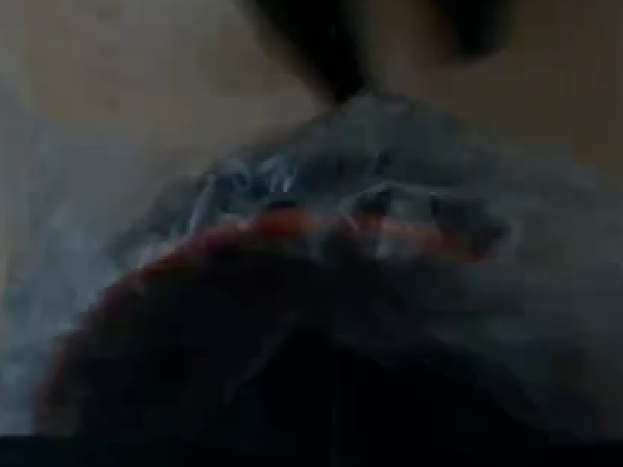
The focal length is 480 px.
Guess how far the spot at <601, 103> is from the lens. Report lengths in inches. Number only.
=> 5.8
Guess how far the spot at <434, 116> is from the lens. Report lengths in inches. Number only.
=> 5.8
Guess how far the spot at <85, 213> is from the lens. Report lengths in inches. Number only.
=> 6.5
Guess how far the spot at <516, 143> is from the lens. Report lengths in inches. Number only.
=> 5.9
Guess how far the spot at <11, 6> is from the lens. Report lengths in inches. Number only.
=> 6.1
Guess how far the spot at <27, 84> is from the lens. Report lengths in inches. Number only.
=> 6.3
